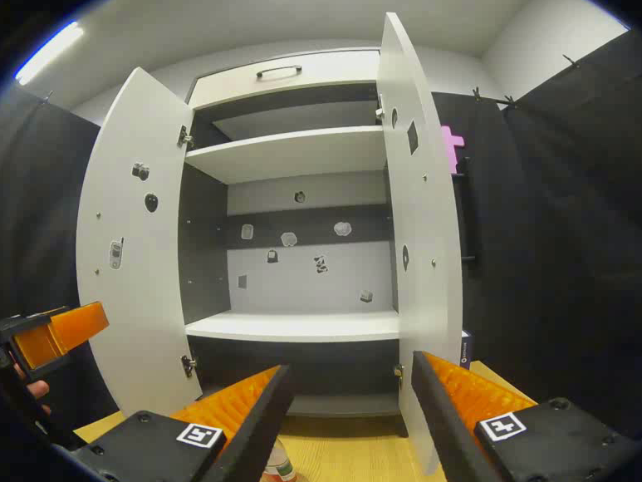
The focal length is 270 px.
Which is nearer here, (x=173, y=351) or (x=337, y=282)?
(x=173, y=351)

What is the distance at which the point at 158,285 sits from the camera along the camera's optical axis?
0.467 metres

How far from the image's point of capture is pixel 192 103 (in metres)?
0.554

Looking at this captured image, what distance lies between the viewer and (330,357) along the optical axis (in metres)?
0.794

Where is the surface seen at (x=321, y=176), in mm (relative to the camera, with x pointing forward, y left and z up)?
(810, 2, 231)

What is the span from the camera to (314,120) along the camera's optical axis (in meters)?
0.709

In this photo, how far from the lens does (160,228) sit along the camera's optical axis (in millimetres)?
484

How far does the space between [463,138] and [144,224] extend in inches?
47.23

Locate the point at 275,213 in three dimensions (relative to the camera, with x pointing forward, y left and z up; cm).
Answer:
(82.3, 14.6, 9.7)

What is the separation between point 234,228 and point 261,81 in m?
0.515

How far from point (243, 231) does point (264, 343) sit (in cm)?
43.4

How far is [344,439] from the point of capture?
531mm

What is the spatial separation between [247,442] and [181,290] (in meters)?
0.578

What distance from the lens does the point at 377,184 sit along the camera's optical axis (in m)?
0.784

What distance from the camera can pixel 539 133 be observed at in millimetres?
786

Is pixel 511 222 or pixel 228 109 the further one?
pixel 511 222

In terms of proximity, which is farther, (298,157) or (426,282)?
(298,157)

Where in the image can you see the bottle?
[280,470]
